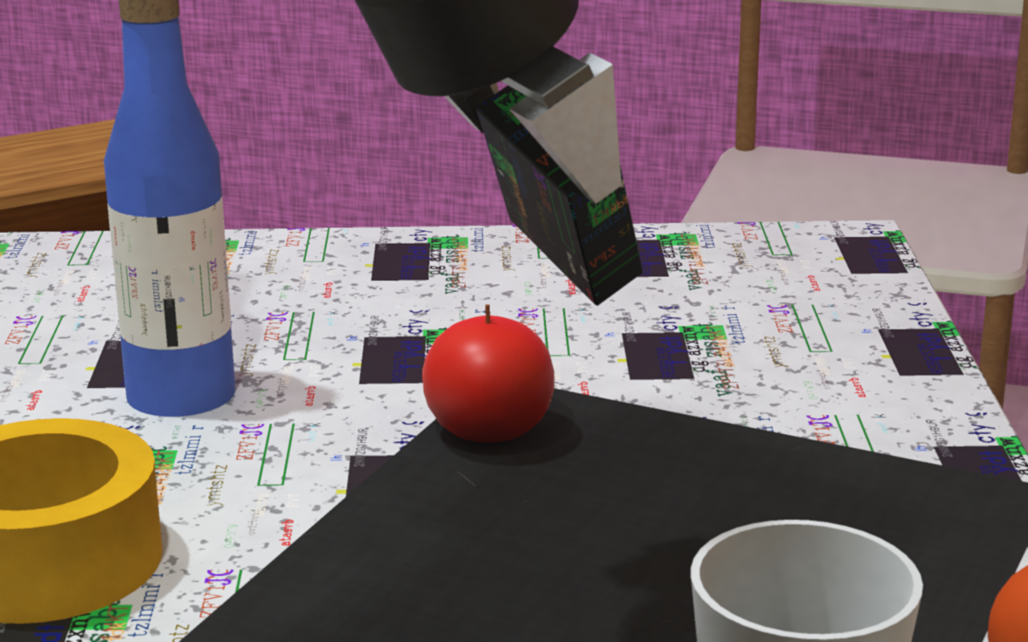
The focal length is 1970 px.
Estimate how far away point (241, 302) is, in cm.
120.7
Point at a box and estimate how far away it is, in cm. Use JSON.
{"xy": [560, 206], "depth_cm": 80.2}
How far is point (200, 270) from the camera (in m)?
1.04
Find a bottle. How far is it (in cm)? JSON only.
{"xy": [167, 227], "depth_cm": 102.0}
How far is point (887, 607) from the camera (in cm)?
71.4
